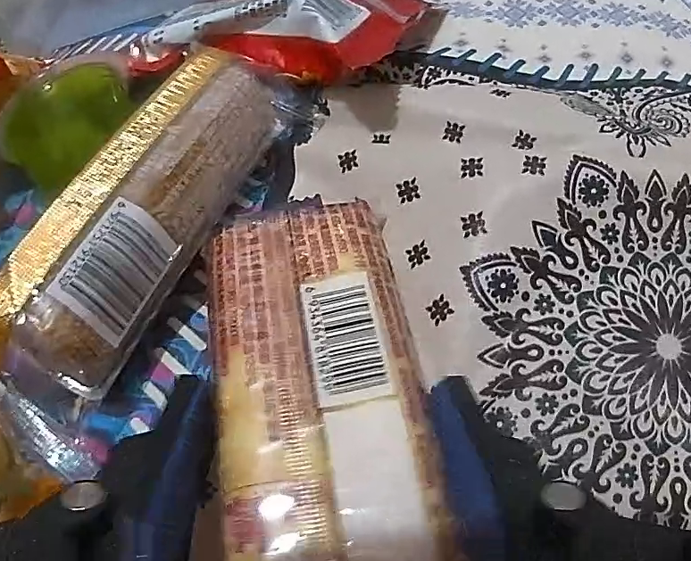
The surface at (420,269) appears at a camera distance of 13.9 cm.
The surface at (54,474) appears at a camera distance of 11.3 cm.
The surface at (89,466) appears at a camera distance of 11.7 cm.
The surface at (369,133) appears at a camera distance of 17.3 cm.
